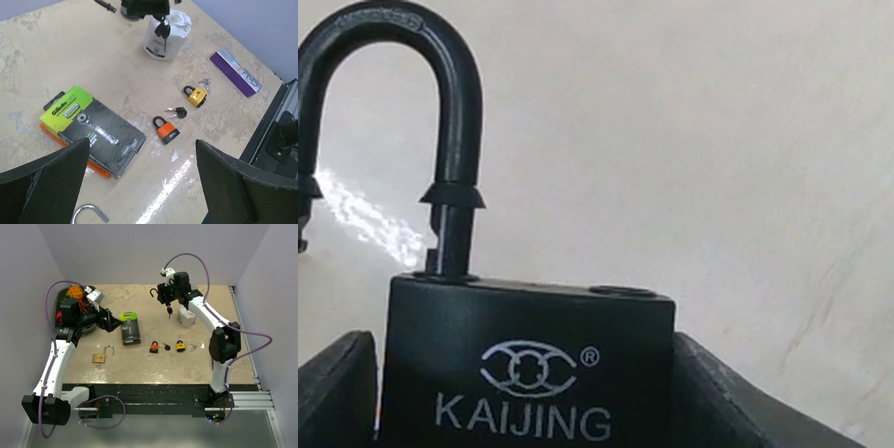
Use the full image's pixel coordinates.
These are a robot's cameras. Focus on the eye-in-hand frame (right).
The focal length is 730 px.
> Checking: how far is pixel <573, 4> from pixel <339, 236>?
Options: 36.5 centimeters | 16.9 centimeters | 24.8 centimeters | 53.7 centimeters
16.9 centimeters
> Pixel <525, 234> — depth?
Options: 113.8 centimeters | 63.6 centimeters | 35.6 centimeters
35.6 centimeters
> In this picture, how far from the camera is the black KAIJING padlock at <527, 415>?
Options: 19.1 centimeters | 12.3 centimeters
12.3 centimeters
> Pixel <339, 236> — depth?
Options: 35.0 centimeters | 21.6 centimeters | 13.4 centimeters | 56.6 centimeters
35.0 centimeters
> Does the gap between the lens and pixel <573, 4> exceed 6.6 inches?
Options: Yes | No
Yes
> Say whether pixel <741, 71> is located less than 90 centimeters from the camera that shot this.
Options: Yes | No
Yes
